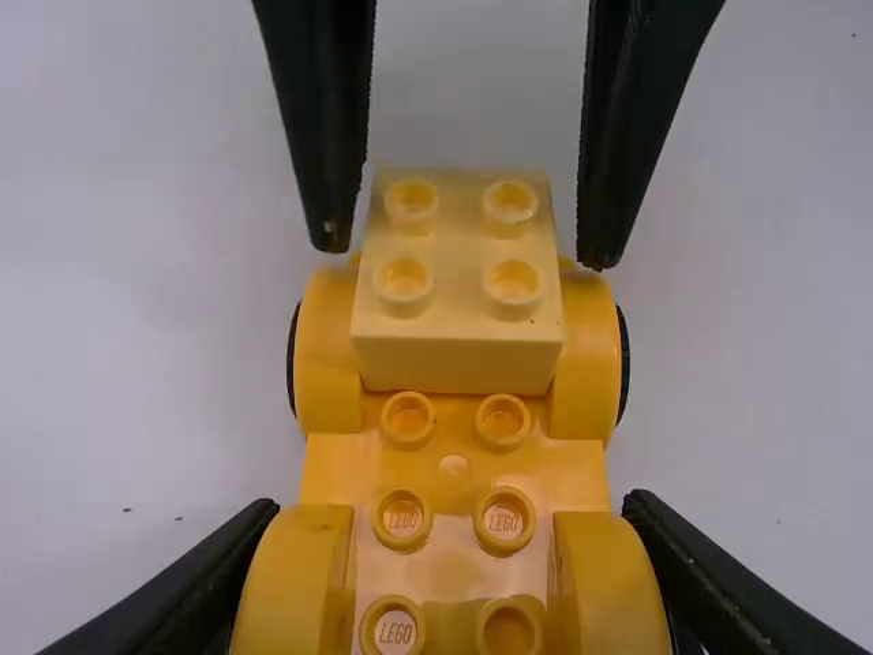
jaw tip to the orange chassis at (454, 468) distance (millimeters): 13
